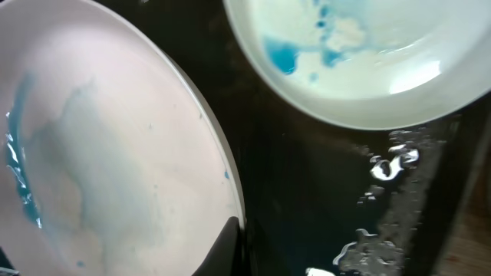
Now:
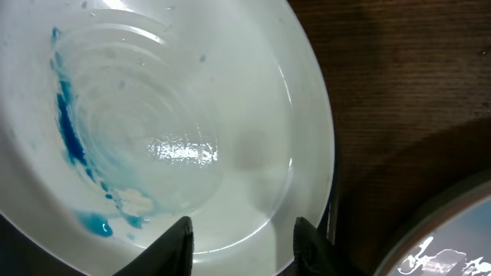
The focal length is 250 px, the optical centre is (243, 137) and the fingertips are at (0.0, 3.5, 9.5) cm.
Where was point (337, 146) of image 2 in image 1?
out of view
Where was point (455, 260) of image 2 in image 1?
out of view
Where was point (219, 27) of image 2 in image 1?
out of view
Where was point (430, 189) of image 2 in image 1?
out of view
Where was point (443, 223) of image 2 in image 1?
out of view
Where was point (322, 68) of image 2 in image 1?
out of view
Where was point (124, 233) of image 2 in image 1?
[308, 72]
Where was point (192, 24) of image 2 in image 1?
out of view
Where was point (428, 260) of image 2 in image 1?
out of view
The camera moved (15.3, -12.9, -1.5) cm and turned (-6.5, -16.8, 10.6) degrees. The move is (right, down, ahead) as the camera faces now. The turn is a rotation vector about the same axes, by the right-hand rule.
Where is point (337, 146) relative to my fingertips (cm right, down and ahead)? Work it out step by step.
Match in image 1: out of view, so can't triangulate
Depth by eye: about 11.7 cm
Right of the camera = (x - centre x) * depth / focal length = (337 - 243) * 11.7 / 250 = 4.4 cm
Down from the camera = (y - centre y) * depth / focal length = (146 - 137) * 11.7 / 250 = 0.4 cm
From the fingertips = (right, down, depth) - fingertips = (4.4, 0.4, 11.7) - (0.0, 3.5, 9.5) = (4.4, -3.1, 2.2) cm
Between the fingers? no
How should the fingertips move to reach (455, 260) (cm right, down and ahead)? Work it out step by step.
Match in image 1: out of view, so can't triangulate
Depth by eye: about 11.4 cm
Right of the camera: about 9.8 cm
Down from the camera: about 5.7 cm
From the fingertips = (right, down, depth) - fingertips = (9.8, 5.7, 11.4) - (0.0, 3.5, 9.5) = (9.8, 2.2, 1.9) cm
Between the fingers? no
